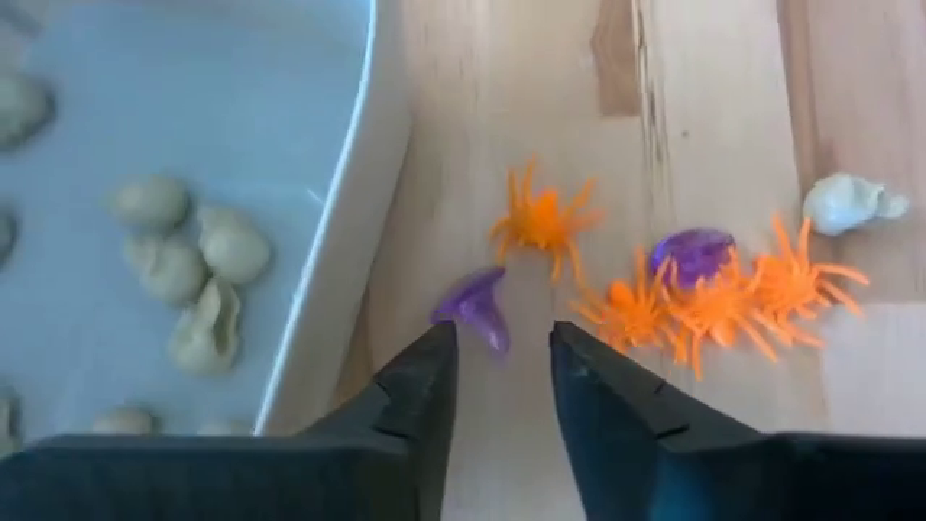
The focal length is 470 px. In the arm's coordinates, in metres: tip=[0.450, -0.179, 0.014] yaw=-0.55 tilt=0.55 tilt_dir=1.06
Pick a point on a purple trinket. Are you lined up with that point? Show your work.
Purple trinket: pixel (478, 307)
Spot straight below the gripper: (504, 348)
Gap right in the picture: about -0.007 m
Gap up in the picture: about 0.011 m
Picture right, in the arm's axes = (cos(yaw), sin(yaw)) = (cos(-0.55), sin(-0.55)) = (0.853, -0.523)
Picture up, in the arm's axes = (-sin(yaw), cos(yaw)) = (0.523, 0.853)
Move = gap right * picture right + gap up * picture up = -0.007 * (0.853, -0.523) + 0.011 * (0.523, 0.853) = (0.000, 0.013) m
Target = tip + move = (0.450, -0.179) + (0.000, 0.013) = (0.450, -0.166) m
Length of the move = sqrt(0.000^2 + 0.013^2) = 0.013 m
Lined up (within 0.02 m)? 0.013 < 0.02, so yes
